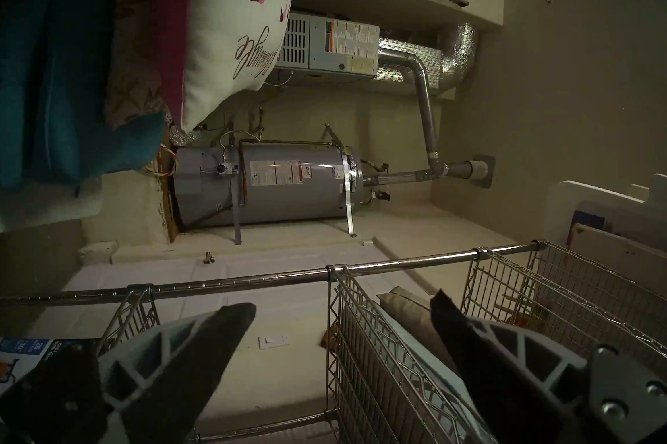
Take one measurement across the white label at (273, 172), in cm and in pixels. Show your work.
True span ~ 38.7 cm
Edges: (250, 173), (303, 172)
Span in the image = sqrt((303 - 250)**2 + (173 - 172)**2) = 53 px
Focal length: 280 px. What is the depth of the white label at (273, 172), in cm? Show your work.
Distance from the camera = focal length * true span / span in the image = 280 * 38.7 / 53 = 204.5 cm
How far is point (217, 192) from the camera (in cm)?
189.1
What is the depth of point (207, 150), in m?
1.906
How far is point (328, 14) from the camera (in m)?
2.100
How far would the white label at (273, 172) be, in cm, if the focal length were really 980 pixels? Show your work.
Distance from the camera = focal length * true span / span in the image = 980 * 38.7 / 53 = 715.6 cm
